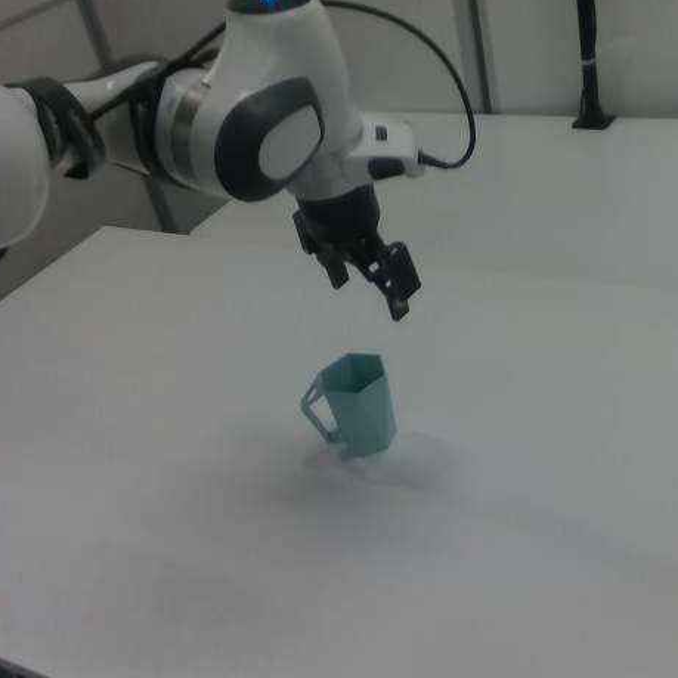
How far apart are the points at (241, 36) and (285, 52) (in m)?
0.035
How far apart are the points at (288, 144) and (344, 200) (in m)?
0.130
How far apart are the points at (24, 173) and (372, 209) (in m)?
0.375
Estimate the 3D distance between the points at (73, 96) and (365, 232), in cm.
28.4
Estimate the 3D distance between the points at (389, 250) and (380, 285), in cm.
5.4
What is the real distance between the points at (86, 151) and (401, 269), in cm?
29.9
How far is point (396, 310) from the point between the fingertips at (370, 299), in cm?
5.2
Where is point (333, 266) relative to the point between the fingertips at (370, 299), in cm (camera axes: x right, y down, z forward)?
-4.0, -3.5, 0.0
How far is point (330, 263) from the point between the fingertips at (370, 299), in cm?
5.7
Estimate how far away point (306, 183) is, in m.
0.794
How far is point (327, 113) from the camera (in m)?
0.749
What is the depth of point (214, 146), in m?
0.667
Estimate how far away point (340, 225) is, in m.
0.837
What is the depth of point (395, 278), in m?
0.861
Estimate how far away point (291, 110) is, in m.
0.689
